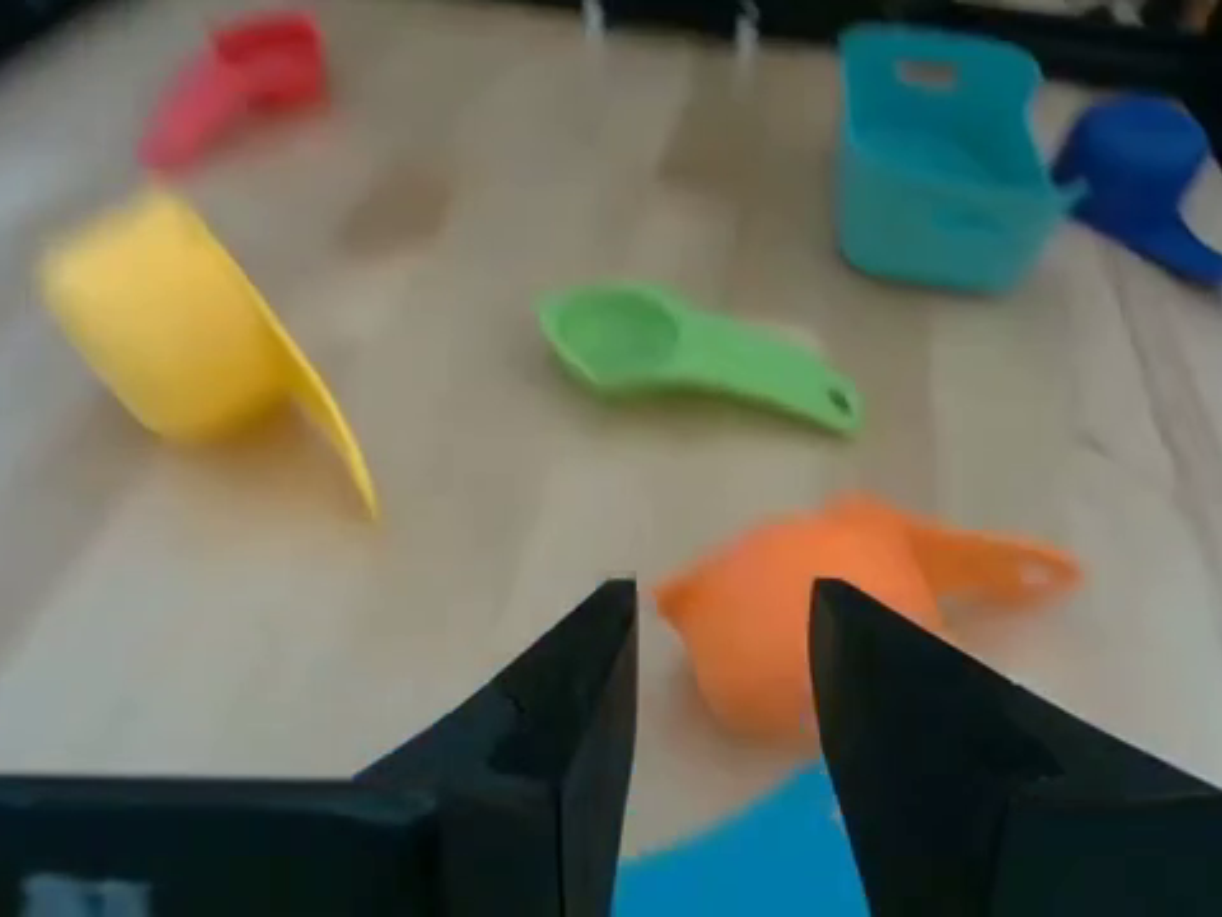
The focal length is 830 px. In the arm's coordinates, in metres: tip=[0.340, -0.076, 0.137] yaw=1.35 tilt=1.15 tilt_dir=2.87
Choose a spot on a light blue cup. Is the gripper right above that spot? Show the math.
Light blue cup: at (744, 857)
Where the gripper would land: below the picture
Gap right in the picture ≈ 0.029 m
Gap up in the picture ≈ 0.017 m
Picture right, in the arm's axes = (cos(yaw), sin(yaw)) = (cos(1.35), sin(1.35)) = (0.219, 0.976)
Picture up, in the arm's axes = (-sin(yaw), cos(yaw)) = (-0.976, 0.219)
Move = gap right × picture right + gap up × picture up = 0.029 × (0.219, 0.976) + 0.017 × (-0.976, 0.219) = (-0.010, 0.032) m
New position = tip + move = (0.340, -0.076) + (-0.010, 0.032) = (0.330, -0.044) m
Distance to move = √((-0.010)² + 0.032²) = 0.034 m
Lined up (within 0.02 m)? 0.034 ≥ 0.02, so no
